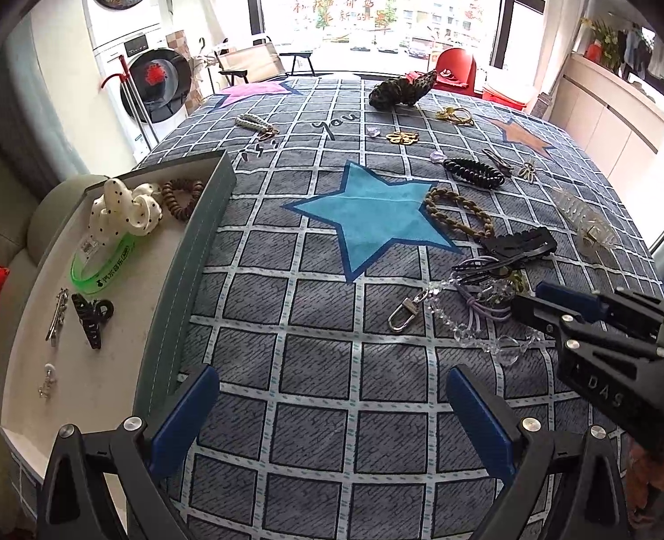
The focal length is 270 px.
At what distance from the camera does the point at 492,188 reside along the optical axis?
23.2 cm

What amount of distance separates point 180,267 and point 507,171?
0.331 metres

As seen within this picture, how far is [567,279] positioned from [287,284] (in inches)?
8.94

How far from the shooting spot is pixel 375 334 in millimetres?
152

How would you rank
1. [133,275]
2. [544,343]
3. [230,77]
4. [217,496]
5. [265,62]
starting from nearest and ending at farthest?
[217,496], [544,343], [133,275], [230,77], [265,62]

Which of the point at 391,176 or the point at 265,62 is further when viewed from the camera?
the point at 265,62

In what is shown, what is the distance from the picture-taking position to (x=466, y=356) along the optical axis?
140 millimetres

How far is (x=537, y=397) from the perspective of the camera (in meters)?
0.120

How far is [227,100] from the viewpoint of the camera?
0.411 metres

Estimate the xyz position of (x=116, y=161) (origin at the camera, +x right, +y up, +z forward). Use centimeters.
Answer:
(-88.5, 46.5, 80.8)

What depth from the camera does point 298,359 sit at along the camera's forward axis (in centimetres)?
14.5

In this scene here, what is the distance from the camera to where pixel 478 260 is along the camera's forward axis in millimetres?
173

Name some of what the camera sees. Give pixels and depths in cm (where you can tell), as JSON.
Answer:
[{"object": "grey-rimmed tray", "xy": [205, 231], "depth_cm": 18.1}, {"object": "polka-dot scrunchie", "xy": [124, 207], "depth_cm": 16.0}, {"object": "silver clip", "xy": [58, 314]}, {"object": "green wristband", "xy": [104, 273], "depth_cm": 16.8}, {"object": "brown spiral tie", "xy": [182, 199]}]

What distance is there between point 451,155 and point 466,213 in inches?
3.80

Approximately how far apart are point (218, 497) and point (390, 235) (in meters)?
0.201

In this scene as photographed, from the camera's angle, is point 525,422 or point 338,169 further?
point 338,169

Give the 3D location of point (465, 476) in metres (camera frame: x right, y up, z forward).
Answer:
(0.071, -0.107, 0.100)

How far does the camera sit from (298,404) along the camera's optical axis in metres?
0.130
